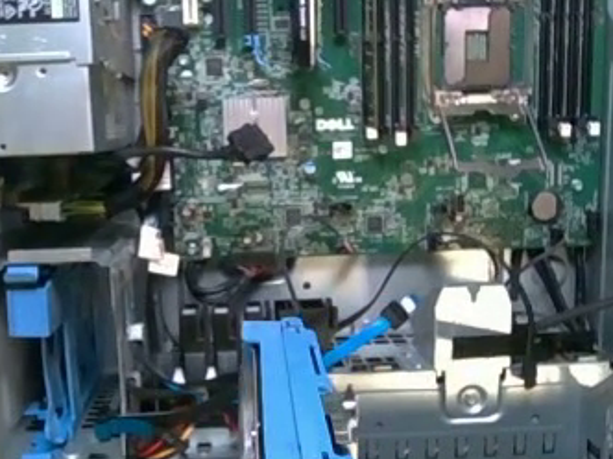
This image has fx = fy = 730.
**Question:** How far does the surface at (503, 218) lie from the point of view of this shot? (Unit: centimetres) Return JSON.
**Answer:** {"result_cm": 54.1}

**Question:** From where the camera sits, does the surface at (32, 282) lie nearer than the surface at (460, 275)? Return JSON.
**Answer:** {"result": true}

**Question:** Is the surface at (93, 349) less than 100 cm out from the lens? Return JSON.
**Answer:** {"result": true}

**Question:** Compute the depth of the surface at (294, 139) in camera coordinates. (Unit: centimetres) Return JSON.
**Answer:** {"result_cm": 51.6}

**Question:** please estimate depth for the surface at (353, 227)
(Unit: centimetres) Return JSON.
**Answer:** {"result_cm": 52.9}

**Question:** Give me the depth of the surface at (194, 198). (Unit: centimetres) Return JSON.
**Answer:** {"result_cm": 51.5}

